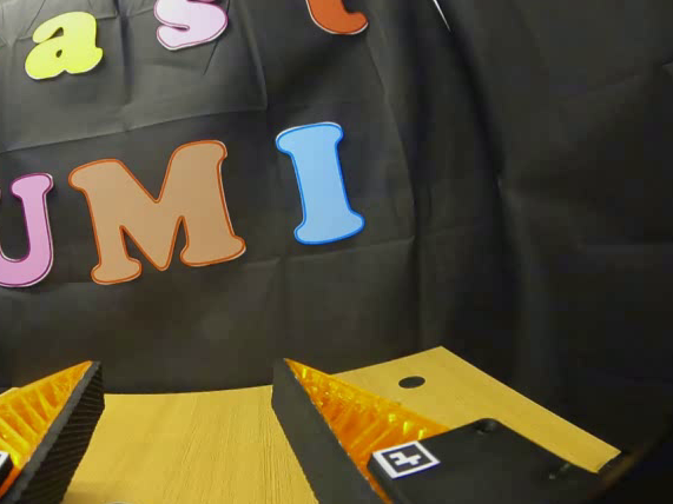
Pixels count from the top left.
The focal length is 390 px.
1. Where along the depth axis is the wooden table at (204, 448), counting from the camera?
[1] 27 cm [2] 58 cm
2
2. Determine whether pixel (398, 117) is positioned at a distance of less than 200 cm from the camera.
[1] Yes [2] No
1
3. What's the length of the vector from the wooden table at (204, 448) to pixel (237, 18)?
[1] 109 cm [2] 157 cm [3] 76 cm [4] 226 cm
1
